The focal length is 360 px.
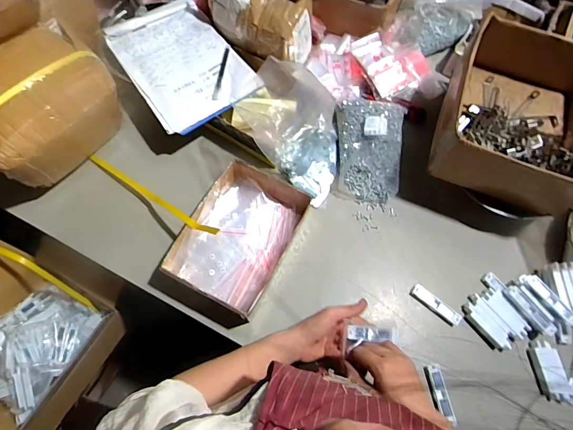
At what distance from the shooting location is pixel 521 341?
62.8 centimetres

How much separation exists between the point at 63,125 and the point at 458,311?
76.0 centimetres

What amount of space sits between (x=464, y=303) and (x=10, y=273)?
3.253ft

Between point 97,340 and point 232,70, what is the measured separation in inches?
26.10

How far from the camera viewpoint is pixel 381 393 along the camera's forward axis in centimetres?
45.2

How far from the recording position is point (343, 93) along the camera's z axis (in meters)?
0.823

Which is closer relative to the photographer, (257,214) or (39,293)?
(257,214)

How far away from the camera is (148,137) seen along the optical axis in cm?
77.9

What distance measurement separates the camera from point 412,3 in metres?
0.838

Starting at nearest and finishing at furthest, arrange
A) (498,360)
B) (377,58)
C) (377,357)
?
(377,357)
(498,360)
(377,58)

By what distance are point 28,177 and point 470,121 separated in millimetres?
820

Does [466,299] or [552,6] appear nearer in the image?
[466,299]

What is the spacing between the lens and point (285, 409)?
307 millimetres

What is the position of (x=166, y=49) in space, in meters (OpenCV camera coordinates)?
(-0.257, -0.355, 0.762)

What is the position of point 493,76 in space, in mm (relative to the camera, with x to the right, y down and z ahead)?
(433, -290, 745)

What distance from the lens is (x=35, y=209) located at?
27.50 inches

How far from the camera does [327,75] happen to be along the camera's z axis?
0.823 metres

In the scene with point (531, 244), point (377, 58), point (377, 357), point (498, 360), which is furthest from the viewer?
point (377, 58)

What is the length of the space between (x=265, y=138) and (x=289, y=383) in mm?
441

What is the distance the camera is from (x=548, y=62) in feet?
2.364

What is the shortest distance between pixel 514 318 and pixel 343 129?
18.92 inches

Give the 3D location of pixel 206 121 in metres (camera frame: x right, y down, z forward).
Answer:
(-0.156, -0.182, 0.692)

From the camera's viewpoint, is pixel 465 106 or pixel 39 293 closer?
pixel 465 106
